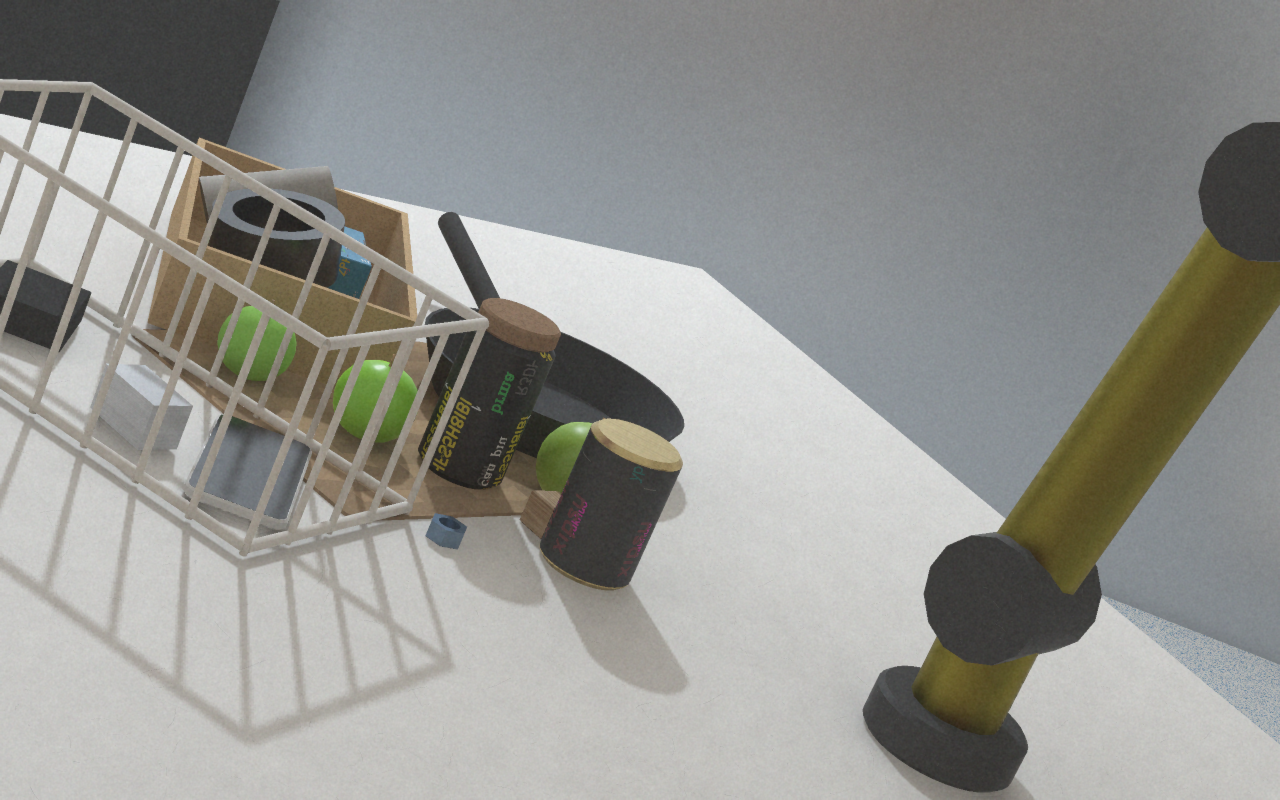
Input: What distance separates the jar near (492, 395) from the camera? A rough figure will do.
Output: approx. 1.8 m
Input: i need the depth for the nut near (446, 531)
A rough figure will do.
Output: approx. 1.7 m
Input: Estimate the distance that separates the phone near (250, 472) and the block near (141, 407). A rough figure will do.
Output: approx. 0.1 m
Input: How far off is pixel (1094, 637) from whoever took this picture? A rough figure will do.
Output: approx. 2.1 m
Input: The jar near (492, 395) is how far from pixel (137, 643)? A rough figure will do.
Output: approx. 0.5 m
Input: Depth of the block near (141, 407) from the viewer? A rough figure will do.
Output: approx. 1.6 m
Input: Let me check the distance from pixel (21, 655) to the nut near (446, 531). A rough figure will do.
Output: approx. 0.4 m
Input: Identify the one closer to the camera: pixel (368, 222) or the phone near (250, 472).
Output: the phone near (250, 472)
